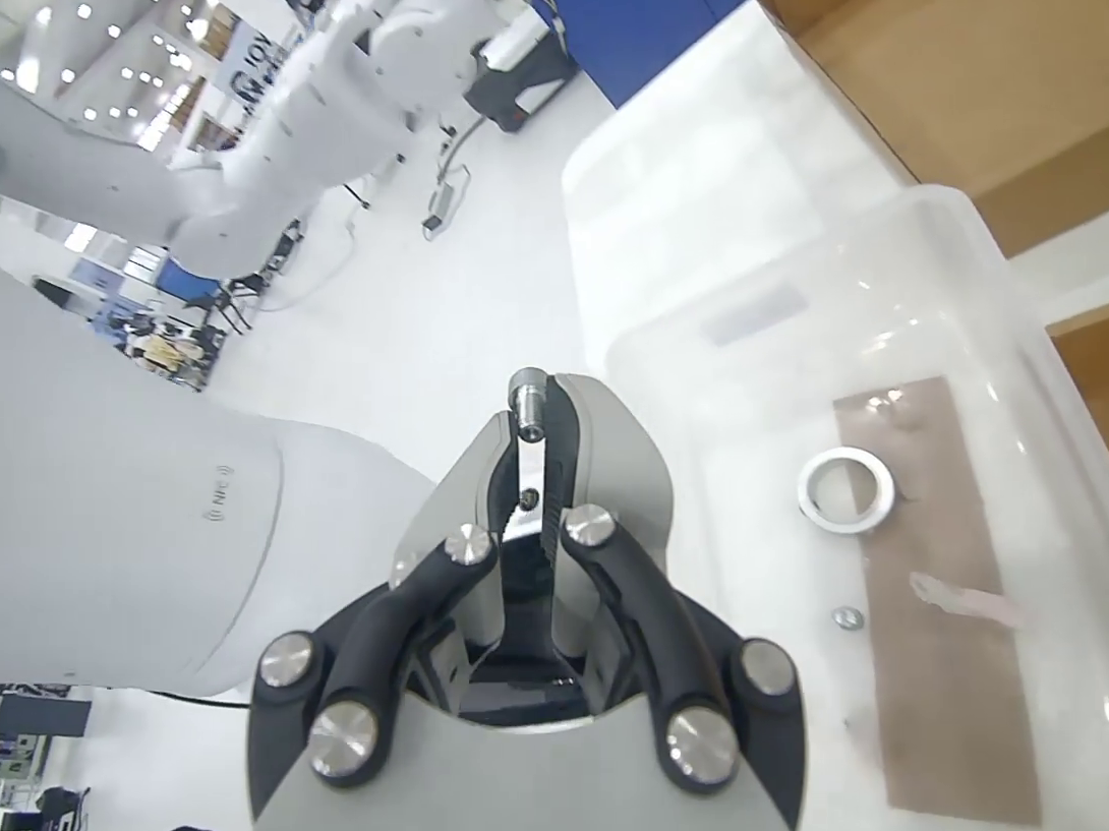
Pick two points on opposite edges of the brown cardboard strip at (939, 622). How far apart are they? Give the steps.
Real size: about 21.7 cm
Edge pixels: (908, 383), (966, 818)
Apparent size = sqrt((966 - 908)^2 + (818 - 383)^2) = 439 px
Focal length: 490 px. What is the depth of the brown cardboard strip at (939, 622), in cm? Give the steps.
Depth = focal length * real size / apparent size = 490 * 21.7 / 439 = 24.2 cm
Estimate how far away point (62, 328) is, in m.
0.284
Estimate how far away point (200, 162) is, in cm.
49.1
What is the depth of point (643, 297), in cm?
44.3
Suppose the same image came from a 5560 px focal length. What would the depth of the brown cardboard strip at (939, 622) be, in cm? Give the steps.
Depth = focal length * real size / apparent size = 5560 * 21.7 / 439 = 274.8 cm
